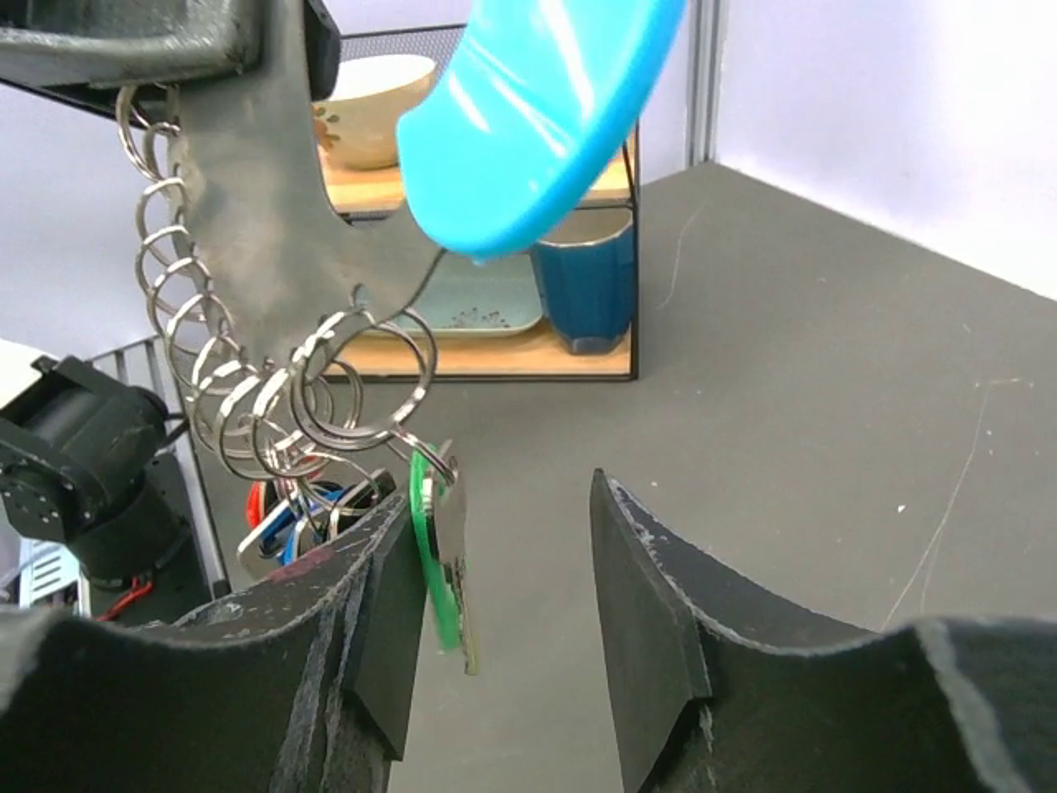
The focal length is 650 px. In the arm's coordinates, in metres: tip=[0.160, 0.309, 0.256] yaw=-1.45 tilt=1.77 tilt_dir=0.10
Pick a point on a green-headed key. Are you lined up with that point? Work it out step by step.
Green-headed key: pixel (443, 562)
Where the gripper would land if it went straight down: below the picture
Error right in the picture ≈ -0.014 m
Error up in the picture ≈ -0.022 m, after correcting for the viewing angle (in raw pixels, the point is above the landing spot)
Picture right, in the arm's axes = (cos(yaw), sin(yaw)) = (cos(-1.45), sin(-1.45)) = (0.121, -0.993)
Picture up, in the arm's axes = (-sin(yaw), cos(yaw)) = (0.993, 0.121)
Move = error right · picture right + error up · picture up = -0.014 · (0.121, -0.993) + (-0.022) · (0.993, 0.121) = (-0.024, 0.011) m
New position = tip + move = (0.160, 0.309) + (-0.024, 0.011) = (0.136, 0.320) m
Length of the move = √((-0.024)² + 0.011²) = 0.026 m
Lined up (within 0.02 m)? 0.026 ≥ 0.02, so no
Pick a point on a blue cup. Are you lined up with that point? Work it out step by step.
Blue cup: pixel (582, 289)
Where the gripper would land if it went straight down: below the picture
Error right in the picture ≈ 0.035 m
Error up in the picture ≈ 0.339 m
Picture right, in the arm's axes = (cos(yaw), sin(yaw)) = (cos(-1.45), sin(-1.45)) = (0.121, -0.993)
Picture up, in the arm's axes = (-sin(yaw), cos(yaw)) = (0.993, 0.121)
Move = error right · picture right + error up · picture up = 0.035 · (0.121, -0.993) + 0.339 · (0.993, 0.121) = (0.341, 0.006) m
New position = tip + move = (0.160, 0.309) + (0.341, 0.006) = (0.501, 0.315) m
Length of the move = √(0.341² + 0.006²) = 0.341 m
Lined up (within 0.02 m)? 0.341 ≥ 0.02, so no
